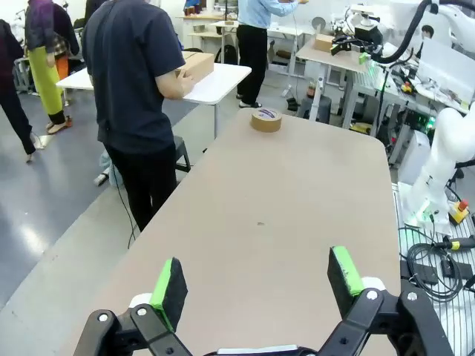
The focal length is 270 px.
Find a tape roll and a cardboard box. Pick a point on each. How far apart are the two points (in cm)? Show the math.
Tape roll: pixel (266, 120), depth ≈ 91.7 cm
Cardboard box: pixel (198, 66), depth ≈ 127.1 cm
Offset in the image plane ≈ 47.3 cm
Depth offset = 127.1 − 91.7 = 35.4 cm
Total distance = √(offset in the image plane² + depth offset²) = √(47.3² + 35.4²) = 59.1 cm
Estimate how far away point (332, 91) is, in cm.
372.0
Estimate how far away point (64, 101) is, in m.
3.10
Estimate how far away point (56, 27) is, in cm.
206.7
